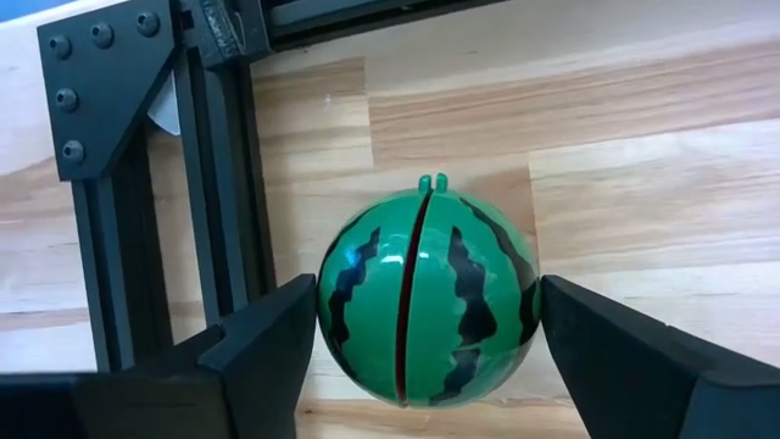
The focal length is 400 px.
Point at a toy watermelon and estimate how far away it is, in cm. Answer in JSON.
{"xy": [425, 304], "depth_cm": 9.1}
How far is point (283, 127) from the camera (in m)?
0.158
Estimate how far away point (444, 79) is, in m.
0.143
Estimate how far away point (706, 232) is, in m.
0.127
